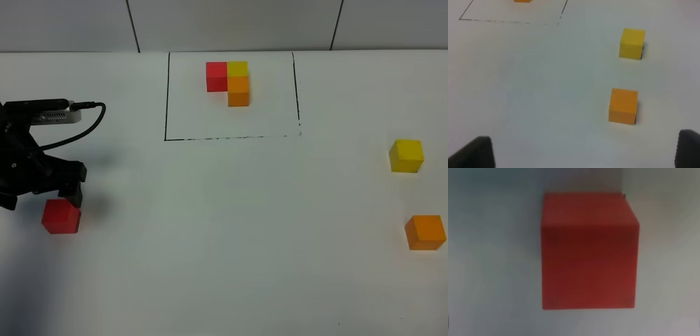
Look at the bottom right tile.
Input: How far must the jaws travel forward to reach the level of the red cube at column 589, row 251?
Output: 2.6 cm
